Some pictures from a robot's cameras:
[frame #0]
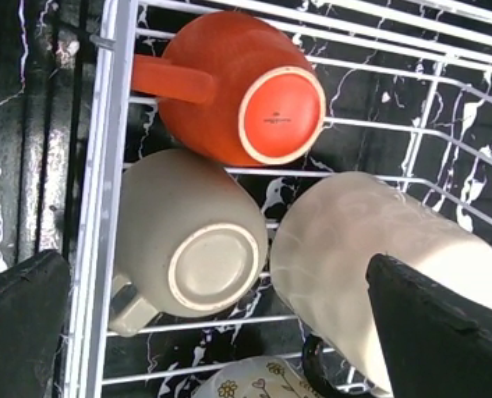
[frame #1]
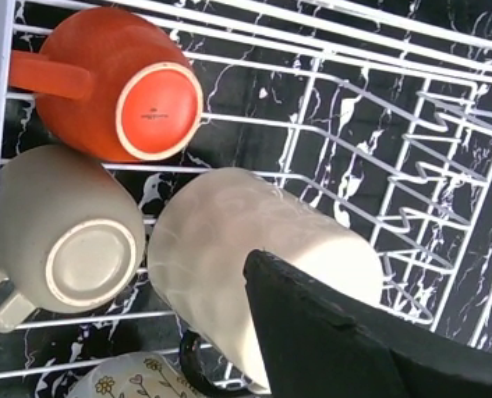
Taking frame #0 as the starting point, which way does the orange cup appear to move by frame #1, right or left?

left

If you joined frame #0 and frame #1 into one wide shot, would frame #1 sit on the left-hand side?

no

